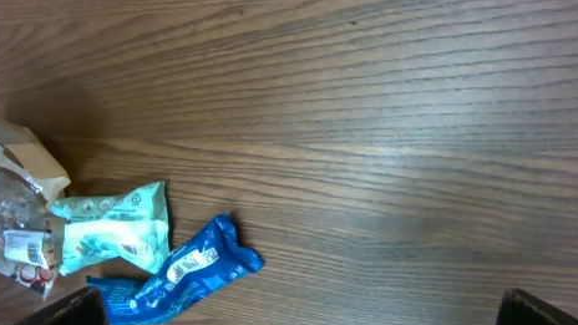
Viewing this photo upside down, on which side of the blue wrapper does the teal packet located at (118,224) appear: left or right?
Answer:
right
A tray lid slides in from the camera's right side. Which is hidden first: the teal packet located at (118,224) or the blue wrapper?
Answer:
the blue wrapper
